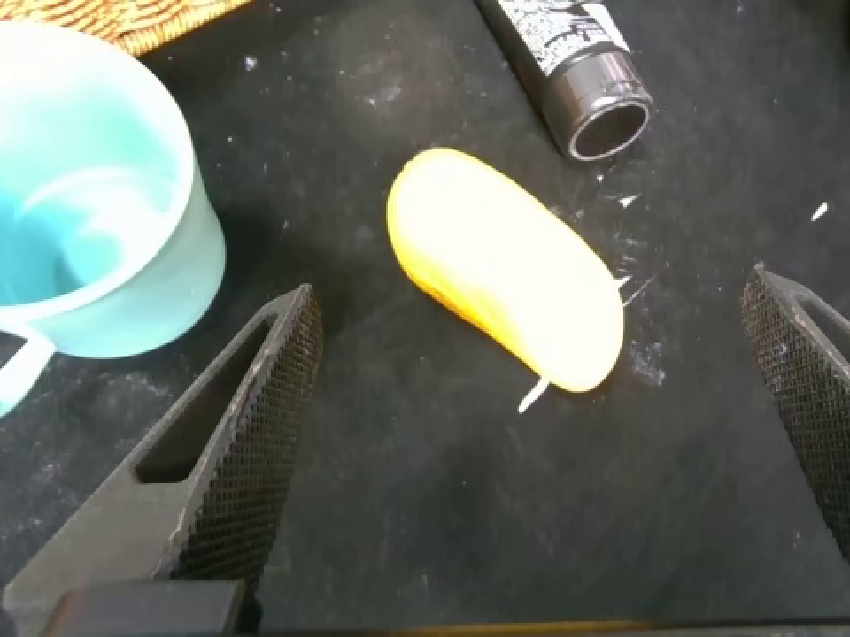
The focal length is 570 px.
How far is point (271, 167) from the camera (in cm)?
25.3
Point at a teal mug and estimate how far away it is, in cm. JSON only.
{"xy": [52, 211], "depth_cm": 21.0}
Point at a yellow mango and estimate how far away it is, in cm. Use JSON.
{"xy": [505, 291], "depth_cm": 22.3}
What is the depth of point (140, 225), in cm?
23.0
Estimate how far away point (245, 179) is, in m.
0.249
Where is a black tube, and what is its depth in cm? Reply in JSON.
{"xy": [571, 71], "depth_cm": 26.3}
